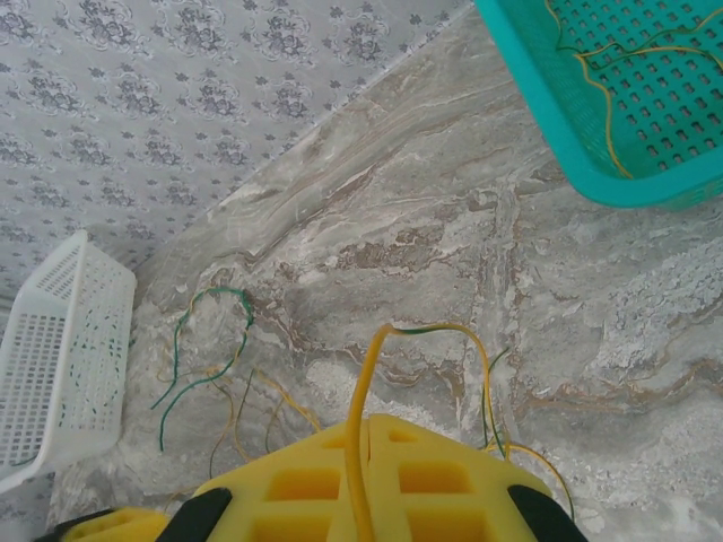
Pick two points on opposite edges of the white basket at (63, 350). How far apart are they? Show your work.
Real size ≈ 33.8 cm
Opposite edges: (51, 469), (76, 233)
Apparent size = √((76 − 51)² + (469 − 233)²) = 237 px
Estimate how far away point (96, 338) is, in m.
0.61
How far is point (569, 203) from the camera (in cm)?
32.1
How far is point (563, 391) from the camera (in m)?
0.28
